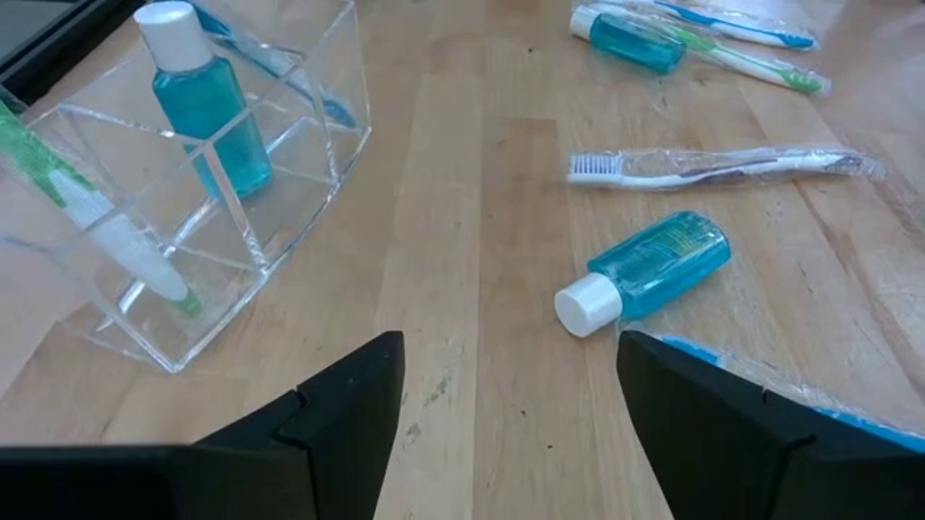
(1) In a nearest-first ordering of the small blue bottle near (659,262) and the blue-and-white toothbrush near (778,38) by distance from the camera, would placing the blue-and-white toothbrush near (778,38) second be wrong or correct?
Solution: correct
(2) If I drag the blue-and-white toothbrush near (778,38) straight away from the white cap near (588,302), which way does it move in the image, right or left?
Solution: right
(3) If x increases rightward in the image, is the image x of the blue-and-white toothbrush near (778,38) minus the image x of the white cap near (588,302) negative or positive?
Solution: positive
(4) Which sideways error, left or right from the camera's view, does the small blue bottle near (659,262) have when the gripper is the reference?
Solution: right
